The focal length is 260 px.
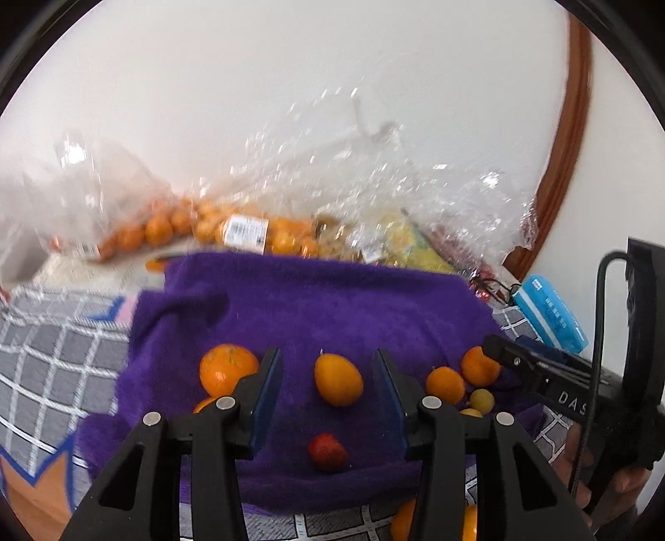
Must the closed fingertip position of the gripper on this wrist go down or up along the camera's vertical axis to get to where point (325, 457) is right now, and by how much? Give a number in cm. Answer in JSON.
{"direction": "down", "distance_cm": 6.4}

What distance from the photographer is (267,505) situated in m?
0.092

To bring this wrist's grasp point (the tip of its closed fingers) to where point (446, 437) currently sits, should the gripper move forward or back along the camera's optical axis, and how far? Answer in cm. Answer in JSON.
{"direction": "back", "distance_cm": 7.3}

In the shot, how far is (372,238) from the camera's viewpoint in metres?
0.318

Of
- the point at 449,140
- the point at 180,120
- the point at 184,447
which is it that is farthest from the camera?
the point at 449,140

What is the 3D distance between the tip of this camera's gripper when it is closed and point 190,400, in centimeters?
9.4

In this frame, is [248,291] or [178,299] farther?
[248,291]

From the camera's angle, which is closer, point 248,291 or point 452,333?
point 248,291

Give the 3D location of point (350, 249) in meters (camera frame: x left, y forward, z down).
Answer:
(-0.027, 0.311, -0.049)

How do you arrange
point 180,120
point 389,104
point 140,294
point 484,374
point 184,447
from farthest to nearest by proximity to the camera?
point 389,104, point 180,120, point 484,374, point 140,294, point 184,447

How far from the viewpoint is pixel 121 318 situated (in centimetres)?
17.6

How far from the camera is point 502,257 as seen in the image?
1.859ft

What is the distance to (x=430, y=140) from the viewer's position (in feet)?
1.149

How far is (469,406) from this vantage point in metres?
0.182

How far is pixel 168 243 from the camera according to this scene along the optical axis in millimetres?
283

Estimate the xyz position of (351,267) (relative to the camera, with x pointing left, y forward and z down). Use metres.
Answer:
(-0.025, 0.270, -0.022)

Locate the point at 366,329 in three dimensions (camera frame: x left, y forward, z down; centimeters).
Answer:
(-3.8, 24.6, 3.9)

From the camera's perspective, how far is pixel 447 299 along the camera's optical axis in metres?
0.296

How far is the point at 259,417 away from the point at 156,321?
5.06 inches

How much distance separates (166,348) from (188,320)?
34 millimetres

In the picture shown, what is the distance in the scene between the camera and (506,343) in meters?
0.147

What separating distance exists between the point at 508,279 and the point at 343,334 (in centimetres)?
44.5

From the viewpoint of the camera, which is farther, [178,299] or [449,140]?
[449,140]

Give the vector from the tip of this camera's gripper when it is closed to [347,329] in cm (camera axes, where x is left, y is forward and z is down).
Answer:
(-1.8, 10.9, 0.4)

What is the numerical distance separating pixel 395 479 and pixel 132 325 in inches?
7.62

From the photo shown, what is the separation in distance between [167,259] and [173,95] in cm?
23.5

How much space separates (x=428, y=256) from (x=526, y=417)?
9.61 inches
